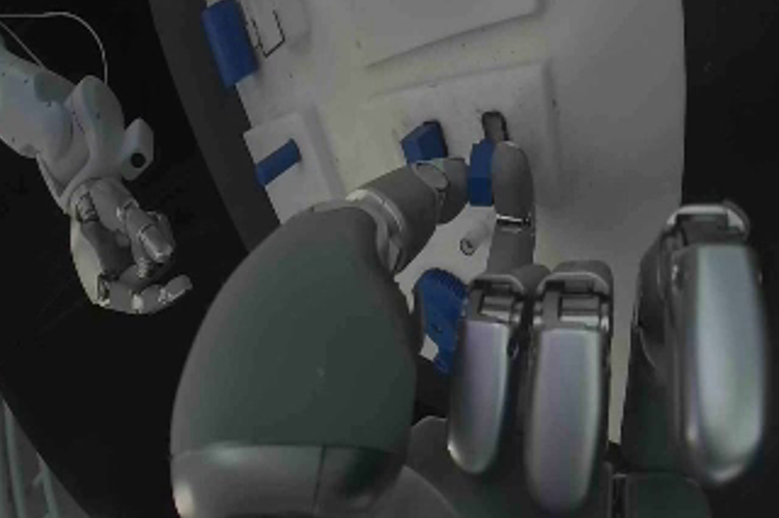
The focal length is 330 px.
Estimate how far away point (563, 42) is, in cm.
10.9
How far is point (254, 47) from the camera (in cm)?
23.6
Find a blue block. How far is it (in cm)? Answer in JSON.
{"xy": [225, 23], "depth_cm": 21.9}
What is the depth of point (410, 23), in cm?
13.6
